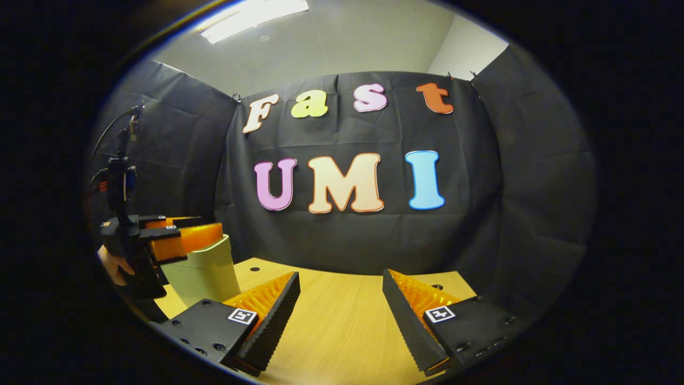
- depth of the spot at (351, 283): 0.66 metres
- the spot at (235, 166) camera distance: 0.99 metres
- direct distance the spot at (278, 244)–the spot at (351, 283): 0.45 metres
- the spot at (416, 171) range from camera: 0.69 metres
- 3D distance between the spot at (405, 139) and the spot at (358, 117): 0.28 metres
